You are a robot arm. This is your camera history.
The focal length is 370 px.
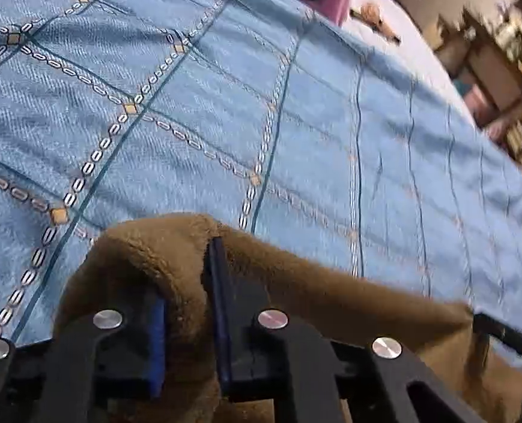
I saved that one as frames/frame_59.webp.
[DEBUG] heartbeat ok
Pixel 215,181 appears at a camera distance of 32.2 cm.
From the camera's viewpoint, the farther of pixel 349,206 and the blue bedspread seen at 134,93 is pixel 349,206.
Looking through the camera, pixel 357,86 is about 59.8 cm away.
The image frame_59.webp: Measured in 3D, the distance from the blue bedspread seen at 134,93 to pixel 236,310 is 28.3 cm.
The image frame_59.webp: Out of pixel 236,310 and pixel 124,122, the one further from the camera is pixel 124,122.
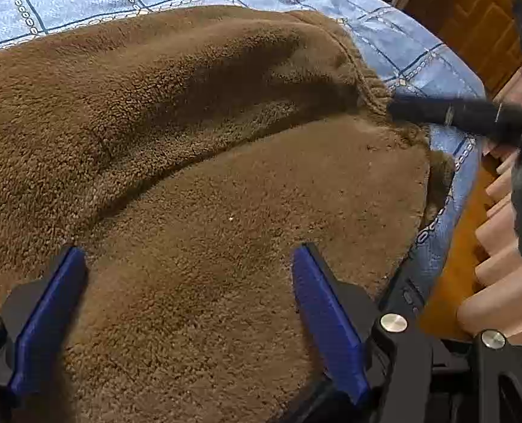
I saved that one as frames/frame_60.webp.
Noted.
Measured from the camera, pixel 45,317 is 7.2 cm away.
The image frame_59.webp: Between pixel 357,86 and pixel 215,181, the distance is 39.3 cm.
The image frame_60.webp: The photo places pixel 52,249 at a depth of 10.5 cm.
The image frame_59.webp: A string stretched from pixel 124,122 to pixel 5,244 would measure 14.9 cm.
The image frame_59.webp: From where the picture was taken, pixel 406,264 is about 43.7 cm away.
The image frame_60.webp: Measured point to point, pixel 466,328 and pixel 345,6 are 110.0 cm apart.
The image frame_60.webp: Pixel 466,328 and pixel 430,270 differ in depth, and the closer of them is pixel 430,270.
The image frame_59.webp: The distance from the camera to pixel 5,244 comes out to 18.8 cm.
